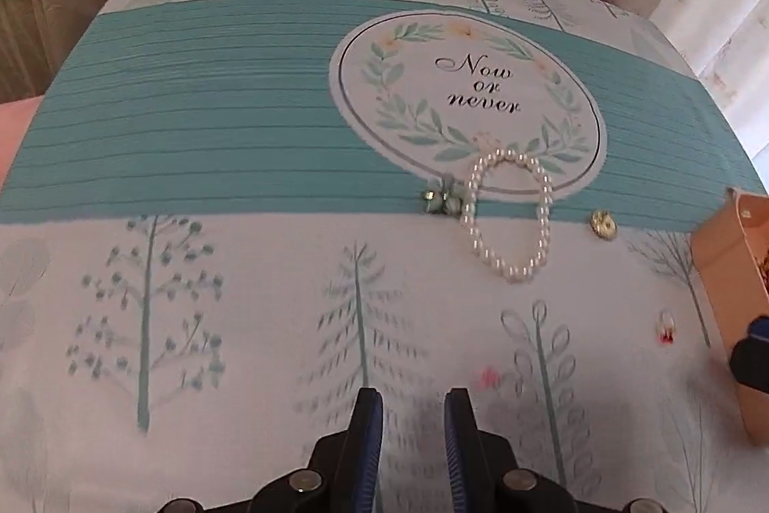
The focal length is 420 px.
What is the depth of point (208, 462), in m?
0.147
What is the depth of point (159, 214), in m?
0.185
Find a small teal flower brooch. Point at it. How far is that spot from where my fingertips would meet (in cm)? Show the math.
Where the fingertips would meet: pixel (413, 395), depth: about 13.1 cm
Small teal flower brooch: pixel (446, 197), depth: about 21.8 cm
Forward = object depth - fingertip depth = 21.8 - 13.1 = 8.7 cm
Right of the fingertips: about 1.7 cm
Down from the fingertips: about -8.2 cm
Distance = sqrt(forward^2 + right^2 + down^2) = sqrt(8.7^2 + 1.7^2 + (-8.2)^2) = 12.1 cm
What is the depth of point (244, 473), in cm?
14.8
